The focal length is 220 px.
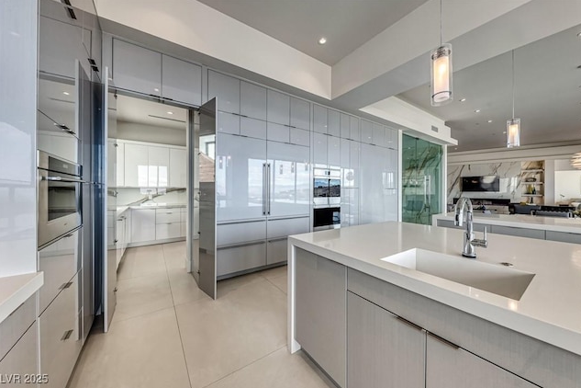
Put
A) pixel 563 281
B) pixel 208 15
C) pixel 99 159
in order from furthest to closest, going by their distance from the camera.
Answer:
pixel 208 15 → pixel 99 159 → pixel 563 281

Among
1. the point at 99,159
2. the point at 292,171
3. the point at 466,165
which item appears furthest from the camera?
the point at 466,165

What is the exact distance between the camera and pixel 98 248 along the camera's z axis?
2.04 meters

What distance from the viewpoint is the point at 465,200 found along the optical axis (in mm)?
1369

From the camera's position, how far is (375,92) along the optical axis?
3.44 metres

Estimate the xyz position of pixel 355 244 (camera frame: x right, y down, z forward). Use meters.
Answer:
(0.44, 0.34, 1.49)

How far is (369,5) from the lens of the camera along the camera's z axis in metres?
2.42

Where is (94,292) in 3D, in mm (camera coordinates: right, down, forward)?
(-1787, 897, 1990)

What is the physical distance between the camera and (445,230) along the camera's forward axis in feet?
6.66

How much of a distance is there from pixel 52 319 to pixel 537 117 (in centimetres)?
922

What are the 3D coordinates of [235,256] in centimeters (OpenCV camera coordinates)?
(-79, 90, 313)

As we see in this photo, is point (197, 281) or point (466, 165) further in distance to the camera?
point (466, 165)

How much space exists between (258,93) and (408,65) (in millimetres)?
2030

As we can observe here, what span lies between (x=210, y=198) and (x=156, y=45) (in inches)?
69.7

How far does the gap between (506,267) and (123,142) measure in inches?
254

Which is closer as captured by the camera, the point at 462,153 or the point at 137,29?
the point at 137,29

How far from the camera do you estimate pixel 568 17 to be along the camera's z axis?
5.95 feet

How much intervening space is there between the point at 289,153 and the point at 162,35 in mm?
2142

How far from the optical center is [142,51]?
242 cm

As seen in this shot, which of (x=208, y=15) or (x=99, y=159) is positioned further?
(x=208, y=15)

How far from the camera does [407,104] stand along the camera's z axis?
5.27m

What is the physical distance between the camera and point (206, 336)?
1.90 m

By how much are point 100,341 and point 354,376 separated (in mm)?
2045
